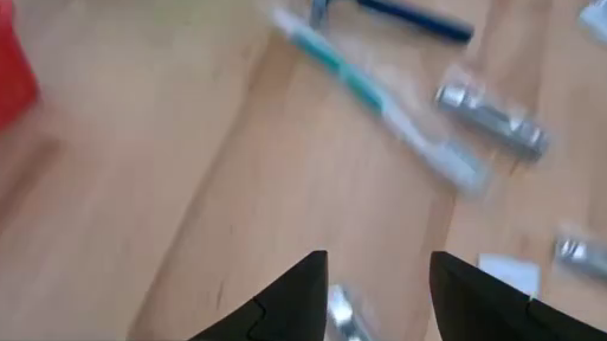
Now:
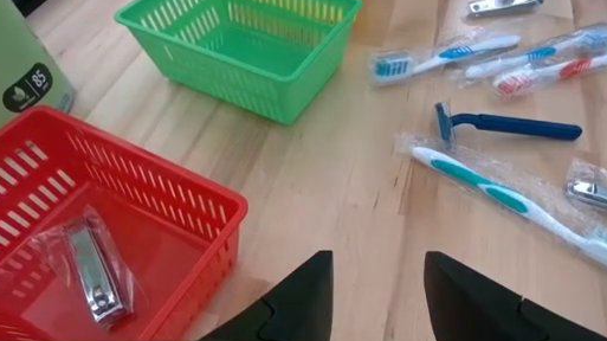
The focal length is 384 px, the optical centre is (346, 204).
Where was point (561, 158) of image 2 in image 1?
[441, 60]
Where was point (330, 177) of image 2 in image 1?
[168, 30]
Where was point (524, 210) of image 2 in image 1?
[383, 107]
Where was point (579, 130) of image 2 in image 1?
[471, 30]
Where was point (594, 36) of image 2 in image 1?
out of view
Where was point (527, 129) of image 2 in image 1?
[414, 19]
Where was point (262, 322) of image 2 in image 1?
on the gripper
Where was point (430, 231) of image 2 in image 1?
[271, 113]
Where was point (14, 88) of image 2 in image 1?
out of view
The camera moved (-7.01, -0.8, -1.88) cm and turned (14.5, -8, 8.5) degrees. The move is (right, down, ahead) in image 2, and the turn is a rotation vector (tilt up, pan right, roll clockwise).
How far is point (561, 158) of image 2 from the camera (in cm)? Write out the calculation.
Match in image 1: (441, 60)
Lens distortion: small
Corrected for the turn = (441, 60) rotated by (-14.5, 8, -8.5) degrees = (477, 144)
Disparity in x = 477 − 561 = -84 px
Pixels from centre = 477 − 346 = 131 px
Depth = (focal length × move right − pixels from centre × move ahead) ÷ disparity = (384 × (-7.01) − 131 × (-1.88)) ÷ (-84) = (-2691.84 − (-246.28)) ÷ (-84) = -2445.56 ÷ (-84) = 29.1 cm
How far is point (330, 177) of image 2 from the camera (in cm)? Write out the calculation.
Match in image 1: (168, 30)
Lens distortion: small
Corrected for the turn = (168, 30) rotated by (-14.5, 8, -8.5) degrees = (225, 163)
Disparity in x = 225 − 330 = -105 px
Pixels from centre = 225 − 346 = -121 px
Depth = (focal length × move right − pixels from centre × move ahead) ÷ disparity = (384 × (-7.01) − (-121) × (-1.88)) ÷ (-105) = (-2691.84 − 227.48) ÷ (-105) = -2919.32 ÷ (-105) = 27.8 cm
